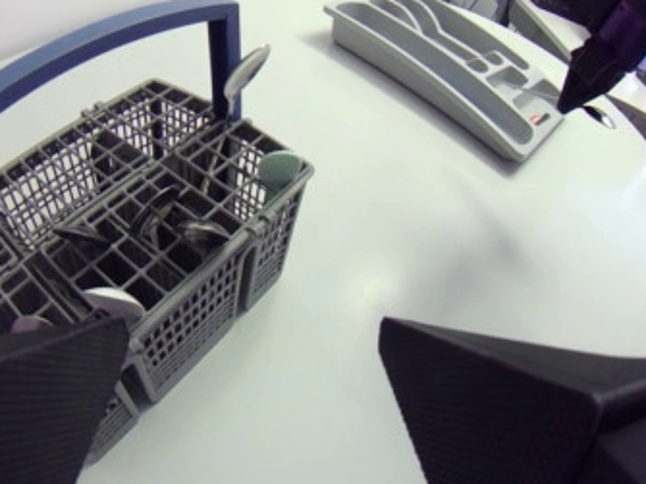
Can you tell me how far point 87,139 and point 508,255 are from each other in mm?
396

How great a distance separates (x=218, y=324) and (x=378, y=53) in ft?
1.50

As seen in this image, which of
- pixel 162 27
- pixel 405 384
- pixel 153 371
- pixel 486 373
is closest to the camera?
pixel 486 373

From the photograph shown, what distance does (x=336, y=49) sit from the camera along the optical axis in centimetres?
61.5

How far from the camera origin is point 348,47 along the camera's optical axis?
0.61 metres

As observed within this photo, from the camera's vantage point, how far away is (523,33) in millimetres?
1188

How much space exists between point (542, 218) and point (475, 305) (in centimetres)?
17.8

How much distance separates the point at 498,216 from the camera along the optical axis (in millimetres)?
458

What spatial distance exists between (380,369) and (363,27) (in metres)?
0.46

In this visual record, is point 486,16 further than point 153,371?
Yes

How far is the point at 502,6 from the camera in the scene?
1272 millimetres

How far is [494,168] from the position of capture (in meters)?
0.51

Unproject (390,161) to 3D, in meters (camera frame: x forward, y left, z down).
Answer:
(0.473, -0.076, -0.088)

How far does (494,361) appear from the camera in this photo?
6.8cm

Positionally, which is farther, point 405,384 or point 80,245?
point 80,245

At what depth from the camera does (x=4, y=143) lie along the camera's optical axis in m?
0.37

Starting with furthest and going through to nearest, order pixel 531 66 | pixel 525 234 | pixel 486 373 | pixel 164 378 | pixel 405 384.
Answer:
1. pixel 531 66
2. pixel 525 234
3. pixel 164 378
4. pixel 405 384
5. pixel 486 373

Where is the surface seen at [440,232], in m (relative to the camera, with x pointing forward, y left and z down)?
(0.424, -0.117, -0.009)

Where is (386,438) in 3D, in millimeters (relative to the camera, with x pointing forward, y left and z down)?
(291, -49, 141)

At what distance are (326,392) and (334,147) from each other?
267 millimetres

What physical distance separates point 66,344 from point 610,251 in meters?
0.58

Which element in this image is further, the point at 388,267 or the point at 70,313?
the point at 388,267

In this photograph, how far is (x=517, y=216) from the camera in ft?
1.53
